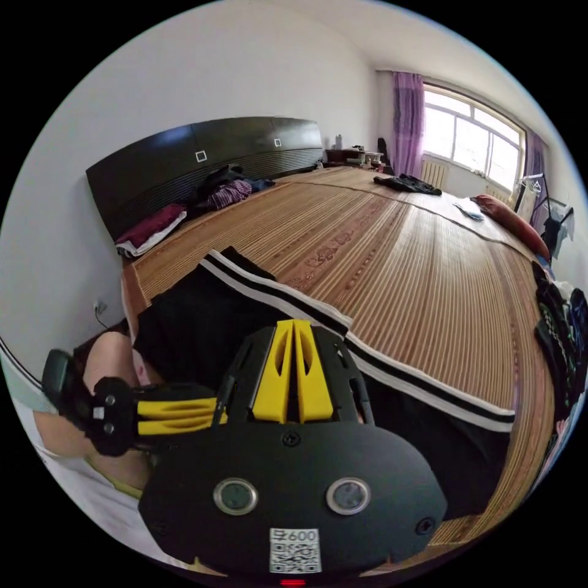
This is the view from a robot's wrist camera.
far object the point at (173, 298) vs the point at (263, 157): the point at (263, 157)
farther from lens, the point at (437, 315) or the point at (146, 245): the point at (146, 245)
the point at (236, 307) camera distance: 29.5 cm
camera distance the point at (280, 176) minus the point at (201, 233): 79.4 cm
